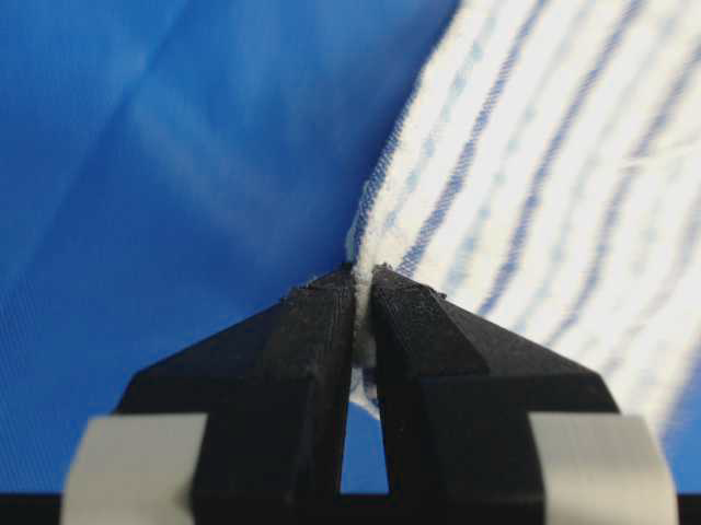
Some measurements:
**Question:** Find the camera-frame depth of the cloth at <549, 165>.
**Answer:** 22.5 cm

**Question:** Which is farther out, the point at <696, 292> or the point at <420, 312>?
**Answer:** the point at <696, 292>

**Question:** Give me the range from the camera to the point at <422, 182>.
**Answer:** 21.5 cm

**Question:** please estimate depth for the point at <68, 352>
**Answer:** 21.0 cm

